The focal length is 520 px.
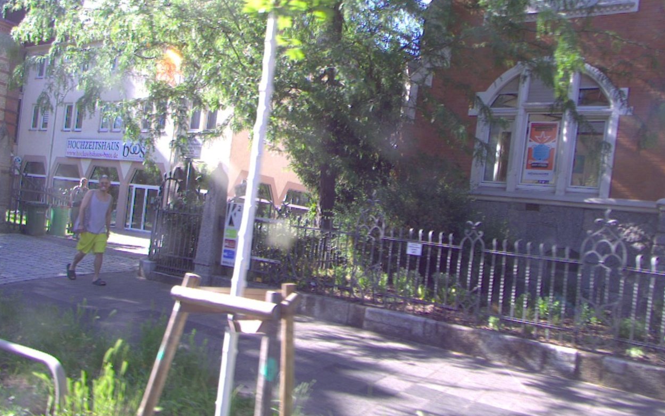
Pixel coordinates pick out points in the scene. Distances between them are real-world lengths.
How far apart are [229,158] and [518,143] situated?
574 inches

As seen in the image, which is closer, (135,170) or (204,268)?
(204,268)

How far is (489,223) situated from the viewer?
10.2 meters

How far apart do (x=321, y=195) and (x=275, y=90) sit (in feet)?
33.1

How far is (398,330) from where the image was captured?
6.83m

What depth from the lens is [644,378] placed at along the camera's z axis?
531 centimetres

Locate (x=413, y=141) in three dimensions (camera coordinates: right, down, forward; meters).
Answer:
(2.00, -1.56, 12.98)

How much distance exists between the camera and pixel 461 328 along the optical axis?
6374 mm

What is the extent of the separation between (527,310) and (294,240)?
414 centimetres

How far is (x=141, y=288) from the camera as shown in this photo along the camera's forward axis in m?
8.53

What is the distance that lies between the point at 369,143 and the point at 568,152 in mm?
4581

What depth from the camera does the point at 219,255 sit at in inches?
345

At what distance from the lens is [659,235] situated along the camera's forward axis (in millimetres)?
9829

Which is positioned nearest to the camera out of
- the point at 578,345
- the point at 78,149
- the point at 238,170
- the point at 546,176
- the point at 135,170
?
the point at 578,345

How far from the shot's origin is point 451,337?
643 cm

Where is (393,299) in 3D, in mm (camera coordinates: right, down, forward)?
(914, 1318, 7756)

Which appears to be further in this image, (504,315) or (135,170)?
(135,170)

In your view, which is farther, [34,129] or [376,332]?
[34,129]

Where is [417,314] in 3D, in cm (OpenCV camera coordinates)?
(119, 142, 720)

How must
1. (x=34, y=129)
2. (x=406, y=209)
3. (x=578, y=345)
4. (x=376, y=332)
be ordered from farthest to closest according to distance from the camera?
1. (x=34, y=129)
2. (x=406, y=209)
3. (x=376, y=332)
4. (x=578, y=345)

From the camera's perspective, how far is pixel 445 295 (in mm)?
8699

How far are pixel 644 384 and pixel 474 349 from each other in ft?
5.90

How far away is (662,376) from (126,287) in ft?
24.9
